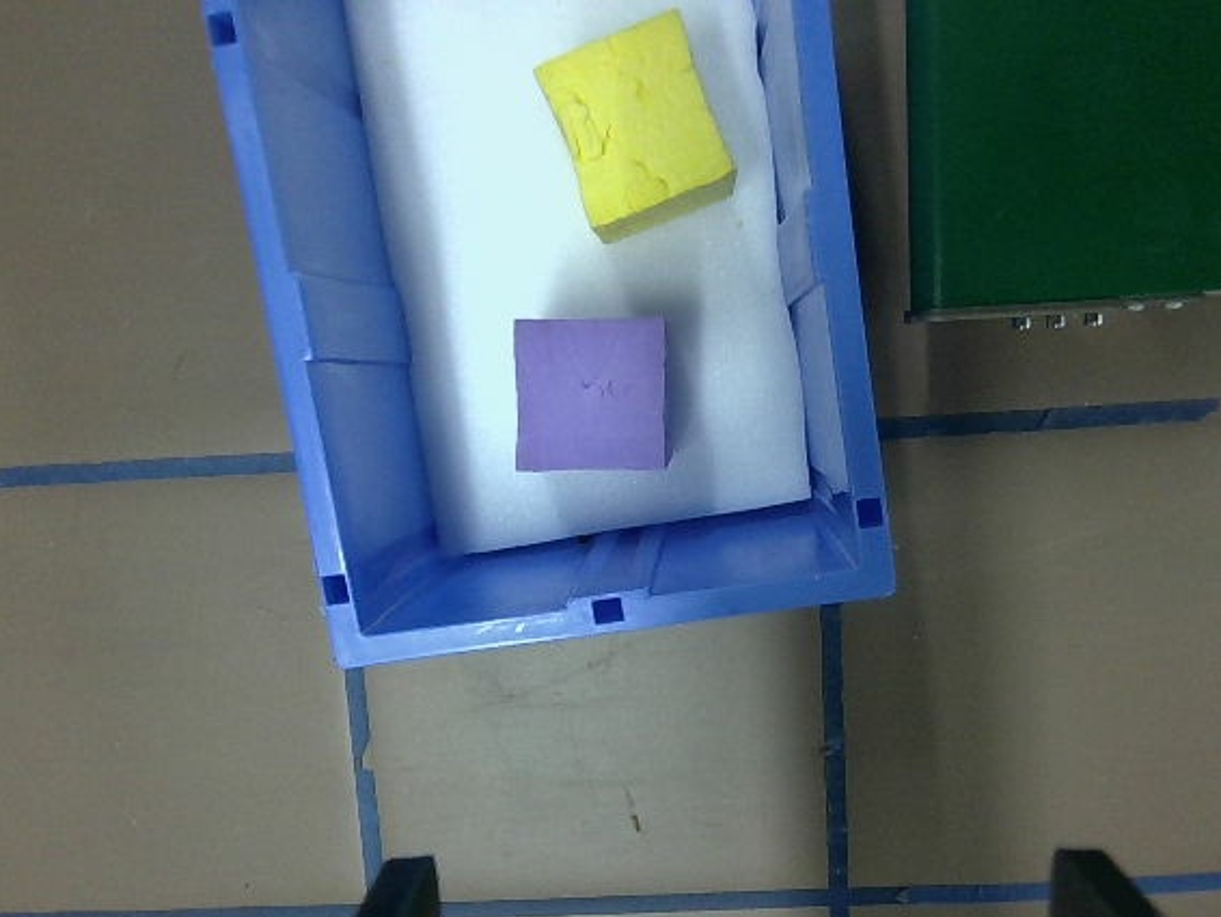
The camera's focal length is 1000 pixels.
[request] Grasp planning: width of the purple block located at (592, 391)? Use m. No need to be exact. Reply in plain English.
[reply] Measured across, the purple block located at (592, 391) comes to 0.06 meters.
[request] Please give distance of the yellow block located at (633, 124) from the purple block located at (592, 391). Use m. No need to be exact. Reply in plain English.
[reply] The direct distance between the yellow block located at (633, 124) and the purple block located at (592, 391) works out to 0.10 meters.
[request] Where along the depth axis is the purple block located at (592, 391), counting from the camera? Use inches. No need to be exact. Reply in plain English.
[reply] The camera sees the purple block located at (592, 391) at a depth of 15 inches.
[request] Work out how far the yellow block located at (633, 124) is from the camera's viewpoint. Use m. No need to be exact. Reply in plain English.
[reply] The yellow block located at (633, 124) lies at roughly 0.38 meters from the camera.
